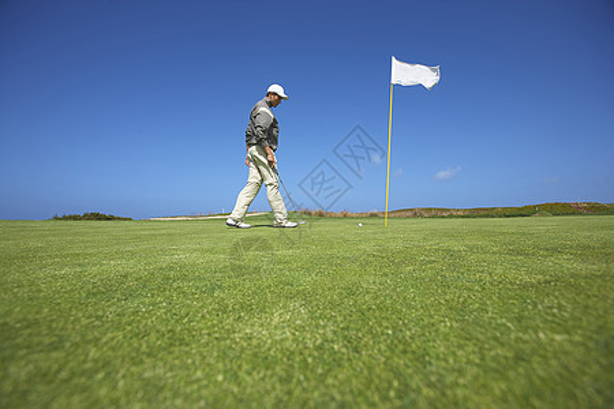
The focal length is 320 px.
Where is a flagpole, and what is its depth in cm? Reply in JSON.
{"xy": [388, 158], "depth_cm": 430.5}
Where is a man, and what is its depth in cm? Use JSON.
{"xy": [262, 161], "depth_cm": 376.4}
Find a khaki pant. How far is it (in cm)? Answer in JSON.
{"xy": [255, 184], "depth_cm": 384.7}
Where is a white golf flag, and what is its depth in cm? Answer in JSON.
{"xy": [414, 74], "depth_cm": 452.5}
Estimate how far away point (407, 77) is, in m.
4.523
